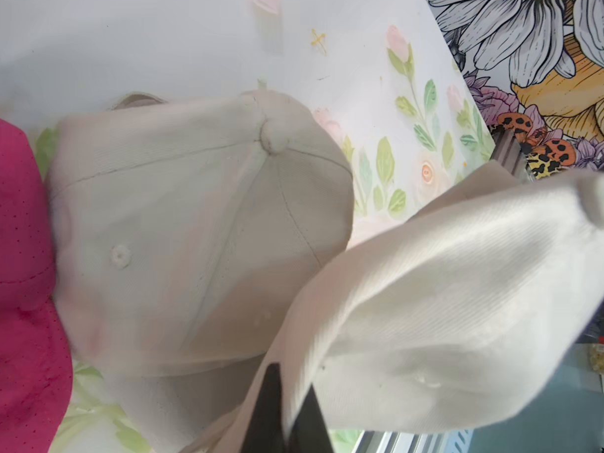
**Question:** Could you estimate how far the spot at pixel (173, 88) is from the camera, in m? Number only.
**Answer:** 0.238

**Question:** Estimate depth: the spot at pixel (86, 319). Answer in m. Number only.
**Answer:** 0.151

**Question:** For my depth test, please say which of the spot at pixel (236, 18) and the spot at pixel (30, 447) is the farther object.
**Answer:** spot at pixel (236, 18)

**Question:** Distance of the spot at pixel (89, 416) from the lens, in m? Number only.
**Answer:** 0.194

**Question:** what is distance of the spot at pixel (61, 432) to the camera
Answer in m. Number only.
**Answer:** 0.186

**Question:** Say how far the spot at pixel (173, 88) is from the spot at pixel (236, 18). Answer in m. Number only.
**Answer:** 0.092

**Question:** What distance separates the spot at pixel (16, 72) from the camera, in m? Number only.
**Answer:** 0.183

